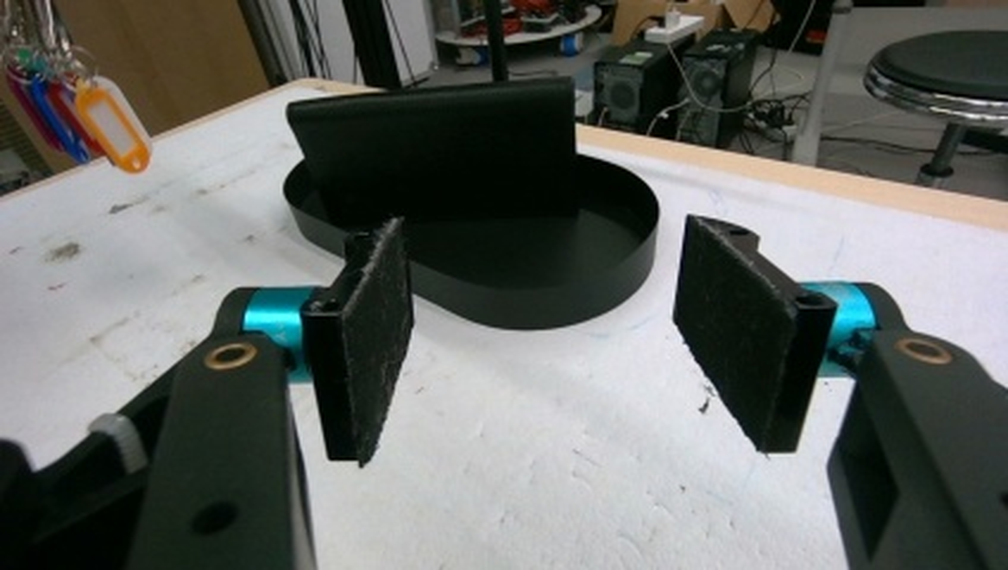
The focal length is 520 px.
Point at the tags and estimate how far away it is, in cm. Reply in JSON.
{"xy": [84, 112], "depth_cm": 26.8}
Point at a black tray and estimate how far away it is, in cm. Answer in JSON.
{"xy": [619, 238], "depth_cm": 34.1}
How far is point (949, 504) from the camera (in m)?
0.049
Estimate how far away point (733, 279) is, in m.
0.088
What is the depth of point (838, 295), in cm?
8.2
